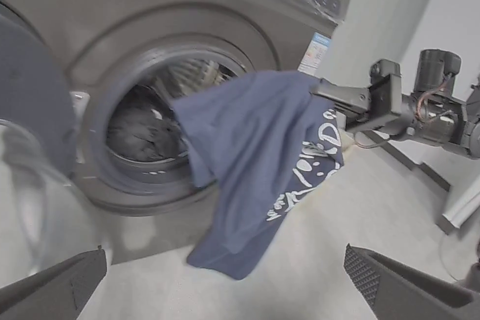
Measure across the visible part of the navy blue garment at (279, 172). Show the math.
Real span ≈ 20.2 cm
Edges: (193, 181), (339, 166)
Apparent span = √((339 - 193)² + (181 - 166)²) = 147 px
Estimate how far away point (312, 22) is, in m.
0.468
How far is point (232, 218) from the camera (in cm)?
31.6
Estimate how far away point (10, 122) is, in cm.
17.0
